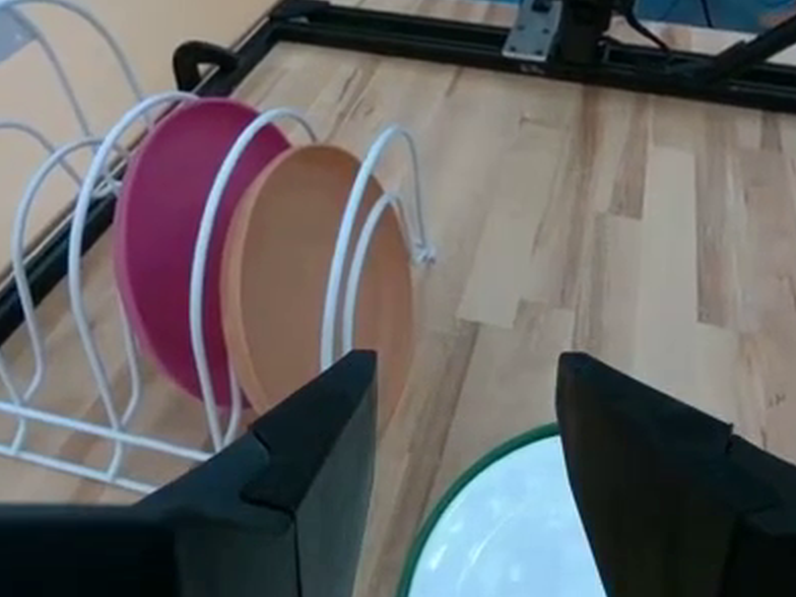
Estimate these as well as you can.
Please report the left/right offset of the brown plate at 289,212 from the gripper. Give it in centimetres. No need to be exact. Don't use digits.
eight centimetres left
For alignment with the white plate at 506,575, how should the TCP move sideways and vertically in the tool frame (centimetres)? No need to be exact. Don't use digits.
four centimetres right and twenty-three centimetres down
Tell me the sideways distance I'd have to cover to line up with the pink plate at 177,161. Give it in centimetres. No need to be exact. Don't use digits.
fourteen centimetres left
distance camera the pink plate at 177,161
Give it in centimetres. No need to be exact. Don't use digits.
thirty-seven centimetres
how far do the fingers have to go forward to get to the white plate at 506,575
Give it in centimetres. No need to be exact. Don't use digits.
nineteen centimetres
